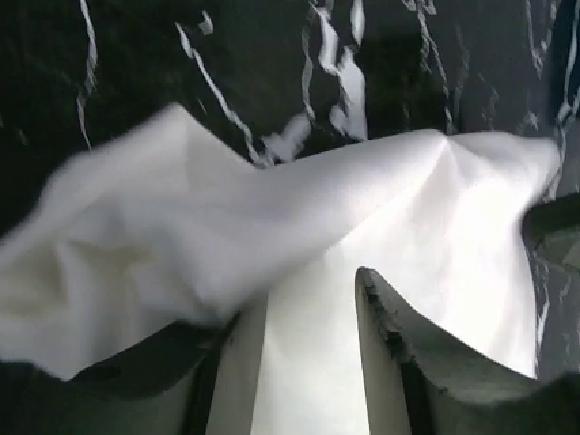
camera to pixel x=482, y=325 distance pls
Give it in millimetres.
235 millimetres

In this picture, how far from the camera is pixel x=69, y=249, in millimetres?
116 millimetres

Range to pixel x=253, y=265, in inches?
5.0 inches

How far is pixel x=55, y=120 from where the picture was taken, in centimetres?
11.5 centimetres

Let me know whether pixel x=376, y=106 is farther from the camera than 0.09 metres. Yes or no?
yes

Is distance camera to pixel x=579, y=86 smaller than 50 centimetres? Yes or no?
yes

